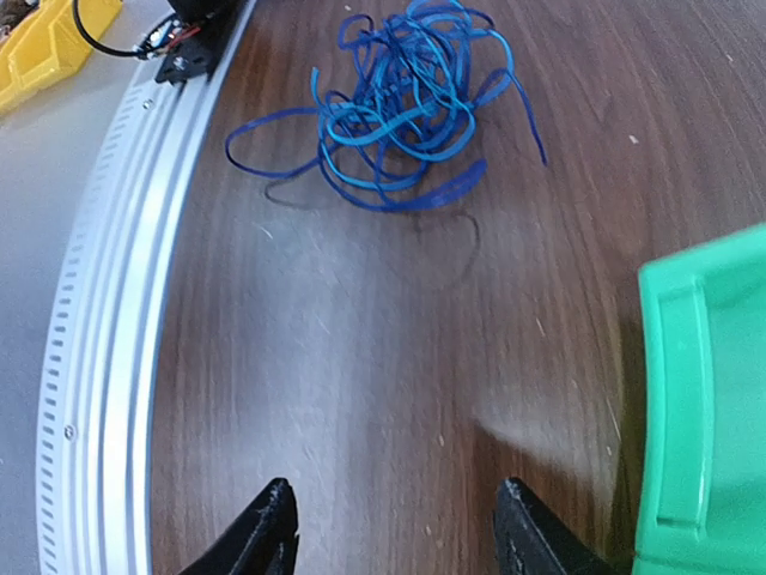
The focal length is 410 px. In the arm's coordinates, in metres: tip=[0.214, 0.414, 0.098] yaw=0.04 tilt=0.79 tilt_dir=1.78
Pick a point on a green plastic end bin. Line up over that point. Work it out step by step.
Green plastic end bin: at (703, 294)
Going straight down, the gripper lands at: (426, 472)
Offset right in the picture ≈ 0.117 m
Offset up in the picture ≈ 0.058 m
Picture right, in the arm's axes = (cos(yaw), sin(yaw)) = (cos(0.04), sin(0.04)) = (0.999, 0.040)
Picture up, in the arm's axes = (-sin(yaw), cos(yaw)) = (-0.040, 0.999)
Move = offset right × picture right + offset up × picture up = 0.117 × (0.999, 0.040) + 0.058 × (-0.040, 0.999) = (0.115, 0.063) m
Goal = tip + move = (0.214, 0.414) + (0.115, 0.063) = (0.329, 0.477) m
Distance to move = √(0.115² + 0.063²) = 0.131 m
Lined up before moving (within 0.02 m)? 0.131 ≥ 0.02, so no
